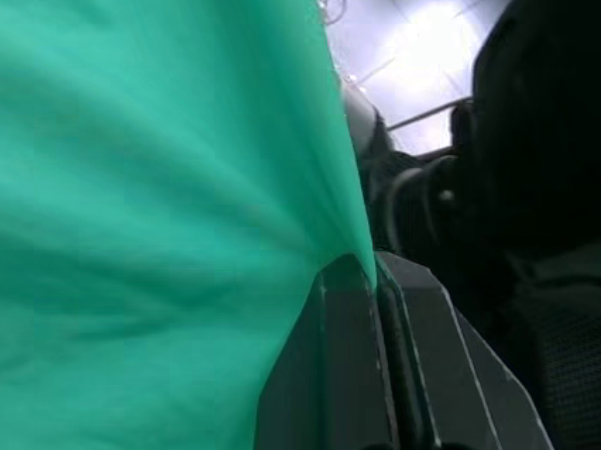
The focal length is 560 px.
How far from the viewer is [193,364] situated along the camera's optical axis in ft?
0.32

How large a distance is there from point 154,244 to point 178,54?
0.128 feet

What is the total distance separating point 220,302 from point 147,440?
27 millimetres

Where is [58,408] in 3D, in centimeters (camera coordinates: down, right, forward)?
(3.0, -4.0, 9.1)

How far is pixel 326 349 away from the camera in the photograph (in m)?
0.07

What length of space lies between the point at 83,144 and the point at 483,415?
0.08m

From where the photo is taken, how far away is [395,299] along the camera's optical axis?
76mm

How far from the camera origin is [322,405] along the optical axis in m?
0.06

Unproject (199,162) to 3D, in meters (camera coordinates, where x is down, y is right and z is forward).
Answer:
(-0.012, -0.019, 0.104)

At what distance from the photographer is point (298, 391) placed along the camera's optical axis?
6.8cm

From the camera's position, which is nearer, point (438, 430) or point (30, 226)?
point (438, 430)

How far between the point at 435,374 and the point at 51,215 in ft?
0.22

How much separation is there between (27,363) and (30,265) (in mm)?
16

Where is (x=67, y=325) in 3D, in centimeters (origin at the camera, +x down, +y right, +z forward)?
(1.7, -4.0, 9.5)

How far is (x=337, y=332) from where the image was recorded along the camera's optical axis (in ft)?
0.23

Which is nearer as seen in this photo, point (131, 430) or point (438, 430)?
point (438, 430)

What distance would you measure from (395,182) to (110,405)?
0.19 metres

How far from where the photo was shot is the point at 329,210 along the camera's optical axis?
9.5cm

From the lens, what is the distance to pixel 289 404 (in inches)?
2.65

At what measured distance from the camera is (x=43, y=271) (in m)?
0.09

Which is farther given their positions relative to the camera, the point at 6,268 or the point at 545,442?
the point at 6,268
